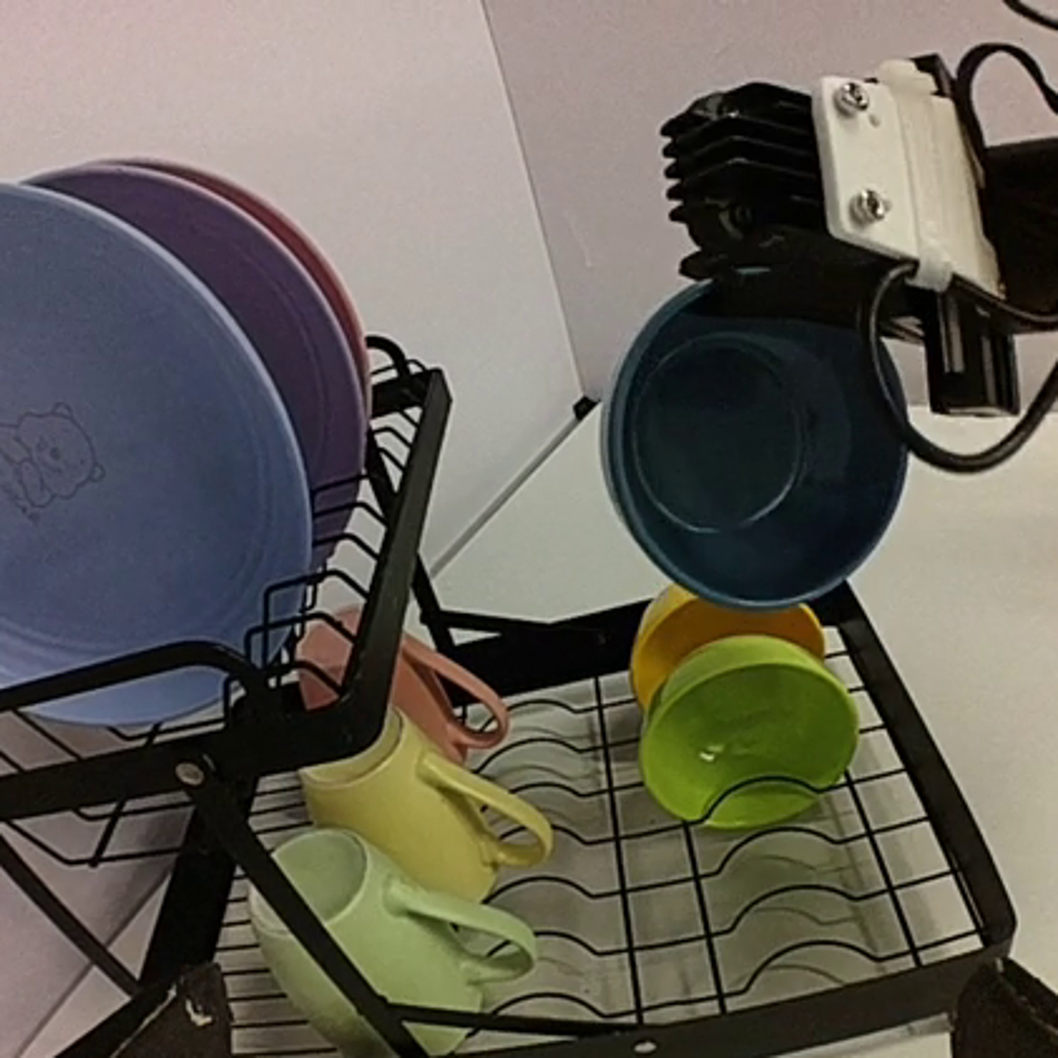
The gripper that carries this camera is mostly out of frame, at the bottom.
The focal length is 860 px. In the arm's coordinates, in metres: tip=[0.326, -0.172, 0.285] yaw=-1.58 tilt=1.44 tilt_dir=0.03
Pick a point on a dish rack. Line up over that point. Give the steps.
Dish rack: at (644, 1041)
Where the gripper would land: below the picture
Offset right in the picture ≈ -0.036 m
Offset up in the picture ≈ 0.111 m
Picture right, in the arm's axes = (cos(yaw), sin(yaw)) = (cos(-1.58), sin(-1.58)) = (-0.009, -1.000)
Picture up, in the arm's axes = (-sin(yaw), cos(yaw)) = (1.000, -0.009)
Move = offset right × picture right + offset up × picture up = -0.036 × (-0.009, -1.000) + 0.111 × (1.000, -0.009) = (0.111, 0.035) m
Target = tip + move = (0.326, -0.172) + (0.111, 0.035) = (0.437, -0.137) m
Distance to move = √(0.111² + 0.035²) = 0.116 m
Already lined up (within 0.02 m)? 0.116 ≥ 0.02, so no
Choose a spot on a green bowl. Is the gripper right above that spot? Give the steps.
Green bowl: at (750, 730)
Where the gripper would land: below the picture
Offset right in the picture ≈ 0.027 m
Offset up in the picture ≈ 0.270 m
Picture right, in the arm's axes = (cos(yaw), sin(yaw)) = (cos(-1.58), sin(-1.58)) = (-0.009, -1.000)
Picture up, in the arm's axes = (-sin(yaw), cos(yaw)) = (1.000, -0.009)
Move = offset right × picture right + offset up × picture up = 0.027 × (-0.009, -1.000) + 0.270 × (1.000, -0.009) = (0.270, -0.029) m
Target = tip + move = (0.326, -0.172) + (0.270, -0.029) = (0.596, -0.201) m
Distance to move = √(0.270² + (-0.029)²) = 0.272 m
Lined up (within 0.02 m)? 0.272 ≥ 0.02, so no
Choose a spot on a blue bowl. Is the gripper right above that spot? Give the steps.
Blue bowl: at (757, 453)
Where the gripper would land: below the picture
Offset right in the picture ≈ 0.050 m
Offset up in the picture ≈ 0.239 m
Picture right, in the arm's axes = (cos(yaw), sin(yaw)) = (cos(-1.58), sin(-1.58)) = (-0.009, -1.000)
Picture up, in the arm's axes = (-sin(yaw), cos(yaw)) = (1.000, -0.009)
Move = offset right × picture right + offset up × picture up = 0.050 × (-0.009, -1.000) + 0.239 × (1.000, -0.009) = (0.239, -0.052) m
Target = tip + move = (0.326, -0.172) + (0.239, -0.052) = (0.565, -0.224) m
Distance to move = √(0.239² + (-0.052)²) = 0.245 m
Lined up (within 0.02 m)? 0.245 ≥ 0.02, so no
